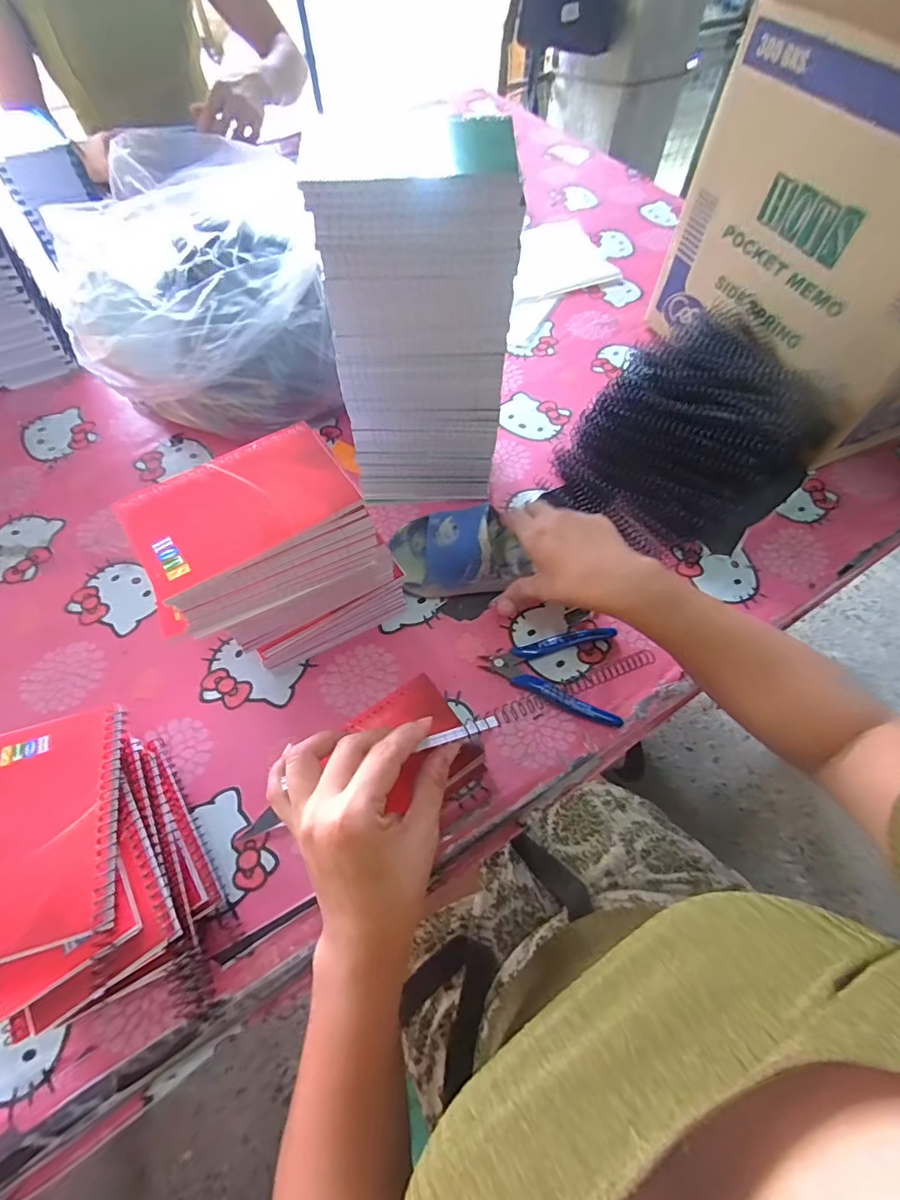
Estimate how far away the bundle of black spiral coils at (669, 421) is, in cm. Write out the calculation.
Edges: (773, 347), (621, 534)
Actual size across the view ≈ 24.6 cm
Apparent size = √((773 - 621)² + (534 - 347)²) = 241 px
Focal length ≈ 510 px
Distance = focal length · actual size / apparent size = 510 · 24.6 / 241 = 52.1 cm
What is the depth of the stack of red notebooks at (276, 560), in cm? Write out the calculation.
Edges: (156, 605), (368, 512)
Actual size across the view ≈ 17.7 cm
Apparent size = √((368 - 156)² + (605 - 512)²) = 232 px
Distance = focal length · actual size / apparent size = 510 · 17.7 / 232 = 38.9 cm
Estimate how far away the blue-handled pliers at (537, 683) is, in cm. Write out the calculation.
Edges: (482, 658), (623, 724)
Actual size across the view ≈ 13.4 cm
Apparent size = √((623 - 482)² + (724 - 658)²) = 156 px
Distance = focal length · actual size / apparent size = 510 · 13.4 / 156 = 43.8 cm
